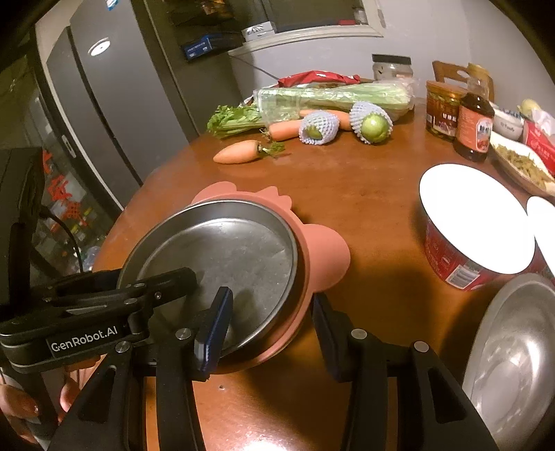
The estimated depth of pixel x=310, y=188 from the camera is twenty-three centimetres.
From where the picture was taken, pixel x=172, y=321 is about thirteen centimetres away.
The distance from the camera to pixel x=231, y=405 is eleven centimetres.
From the camera's viewpoint, the farther of pixel x=317, y=89 and pixel x=201, y=115 is pixel x=201, y=115.
Pixel x=420, y=170 lies at roughly twenty-one centimetres from the camera.
